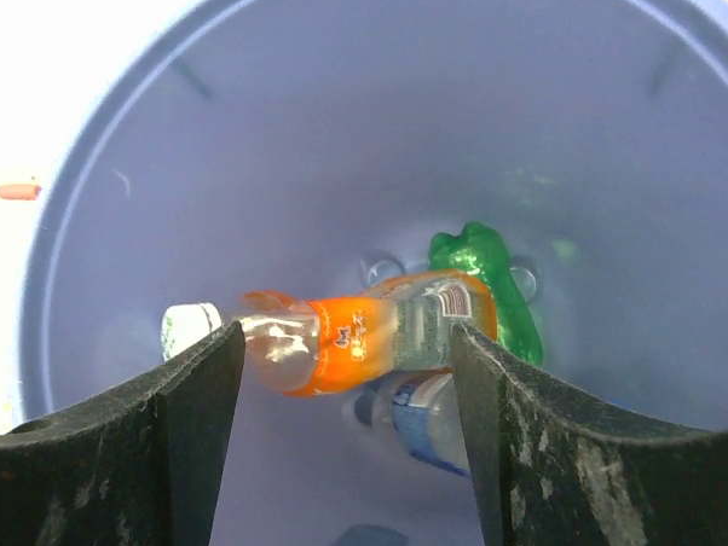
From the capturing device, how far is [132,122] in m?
0.194

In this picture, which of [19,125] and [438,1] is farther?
[19,125]

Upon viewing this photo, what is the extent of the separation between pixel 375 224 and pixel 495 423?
187 millimetres

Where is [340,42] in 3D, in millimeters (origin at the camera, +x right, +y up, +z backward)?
(-10, 100, -204)

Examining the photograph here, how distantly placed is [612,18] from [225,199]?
0.177 m

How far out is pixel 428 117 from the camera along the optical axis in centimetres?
22.8

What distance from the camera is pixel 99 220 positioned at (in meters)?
0.193

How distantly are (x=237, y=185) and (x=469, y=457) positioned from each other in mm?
171

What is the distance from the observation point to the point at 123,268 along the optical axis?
202 millimetres

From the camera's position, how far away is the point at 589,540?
2.49 inches

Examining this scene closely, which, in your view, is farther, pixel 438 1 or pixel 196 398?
pixel 438 1

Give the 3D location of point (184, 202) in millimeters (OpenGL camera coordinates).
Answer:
(-85, 33, -222)

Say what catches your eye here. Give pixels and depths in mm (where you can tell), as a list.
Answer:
- blurred orange-labelled clear plastic bottle [336, 350]
- round blue plastic bin [336, 123]: 233 mm

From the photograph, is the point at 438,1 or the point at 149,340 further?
the point at 149,340

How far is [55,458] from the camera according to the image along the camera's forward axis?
59mm

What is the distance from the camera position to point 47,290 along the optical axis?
172 mm

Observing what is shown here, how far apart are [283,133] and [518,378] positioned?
17.7 cm

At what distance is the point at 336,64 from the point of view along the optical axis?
21.1 centimetres
